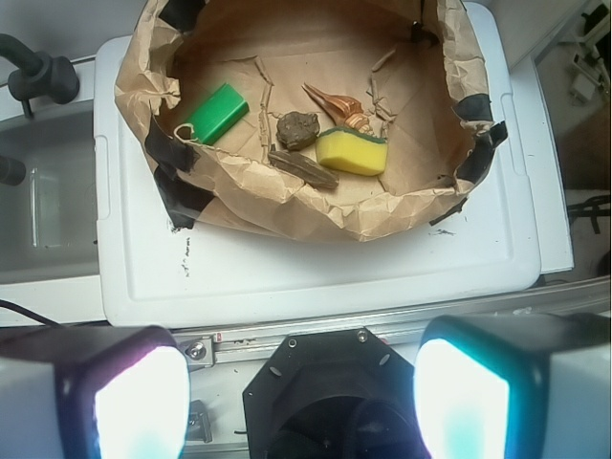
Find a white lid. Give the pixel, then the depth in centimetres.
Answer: [315, 269], 28.8 centimeters
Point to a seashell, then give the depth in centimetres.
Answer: [337, 103], 27.4 centimeters
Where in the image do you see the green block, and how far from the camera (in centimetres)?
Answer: [218, 113], 28.4 centimeters
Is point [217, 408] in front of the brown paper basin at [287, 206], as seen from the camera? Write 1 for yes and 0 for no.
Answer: 0
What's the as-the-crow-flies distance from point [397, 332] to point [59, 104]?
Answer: 40.9 centimeters
